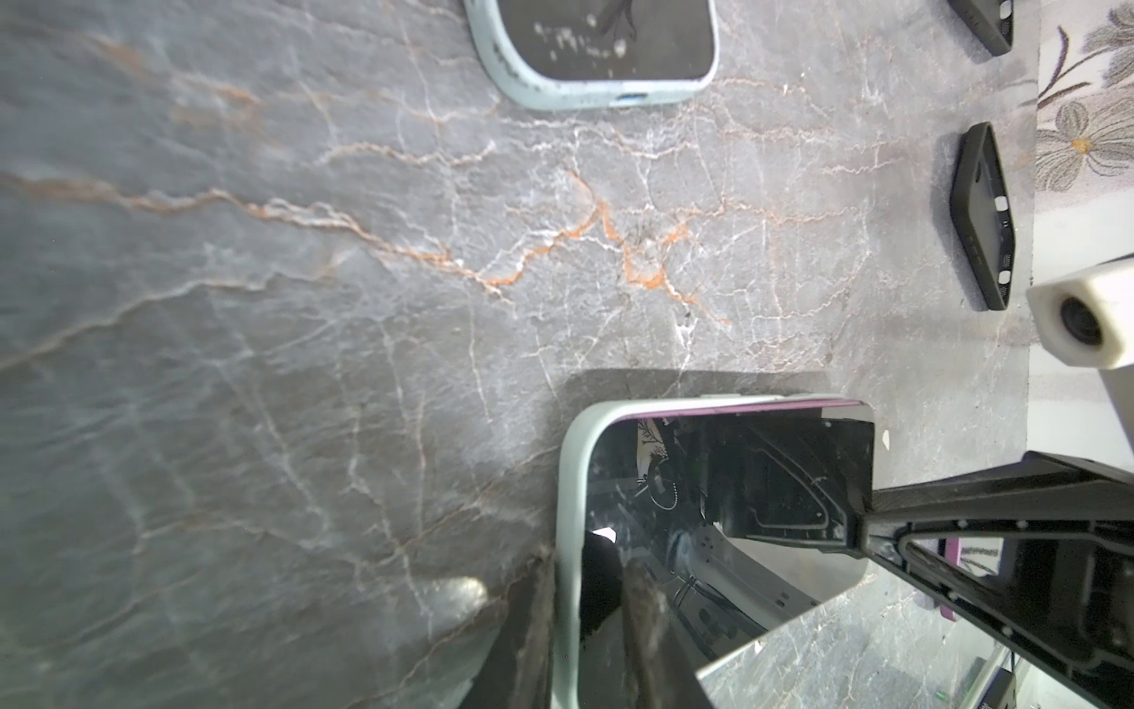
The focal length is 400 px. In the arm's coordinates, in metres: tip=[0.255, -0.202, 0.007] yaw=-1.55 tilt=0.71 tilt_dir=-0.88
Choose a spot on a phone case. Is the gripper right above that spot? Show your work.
Phone case: pixel (567, 491)
Spot straight below the gripper: (577, 578)
Gap right in the image ≈ -0.002 m
Gap up in the image ≈ 0.020 m
Image right, in the arm's axes = (cos(yaw), sin(yaw)) = (cos(-1.55), sin(-1.55)) = (0.021, -1.000)
Image up, in the arm's axes = (-sin(yaw), cos(yaw)) = (1.000, 0.021)
Move = gap right · image right + gap up · image up = -0.002 · (0.021, -1.000) + 0.020 · (1.000, 0.021) = (0.020, 0.002) m
Target = tip + move = (0.255, -0.202) + (0.020, 0.002) = (0.275, -0.200) m
Length of the move = √(0.020² + 0.002²) = 0.02010 m
Lined up (within 0.02 m)? 0.02010 ≥ 0.02, so no
